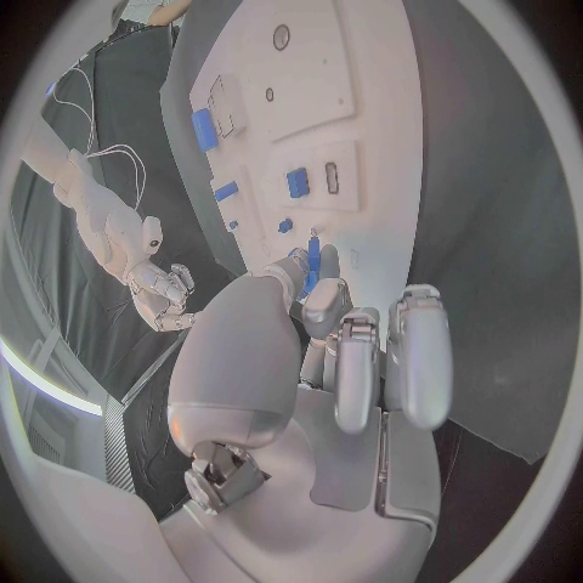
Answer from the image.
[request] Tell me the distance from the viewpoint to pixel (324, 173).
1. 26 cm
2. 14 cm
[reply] 2
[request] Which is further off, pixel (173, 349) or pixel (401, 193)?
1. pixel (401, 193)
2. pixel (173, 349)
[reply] 2
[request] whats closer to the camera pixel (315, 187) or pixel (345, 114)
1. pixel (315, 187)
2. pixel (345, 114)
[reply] 2
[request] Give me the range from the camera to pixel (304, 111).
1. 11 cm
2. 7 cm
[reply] 1
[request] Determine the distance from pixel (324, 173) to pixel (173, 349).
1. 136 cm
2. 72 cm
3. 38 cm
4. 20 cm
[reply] 1
